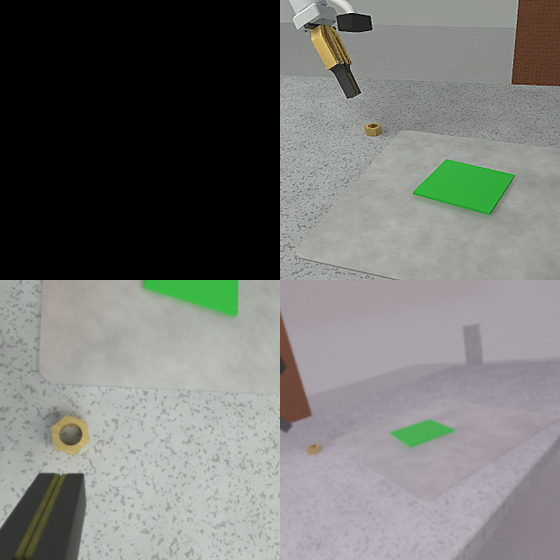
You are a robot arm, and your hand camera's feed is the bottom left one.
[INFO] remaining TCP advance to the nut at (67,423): 6 centimetres
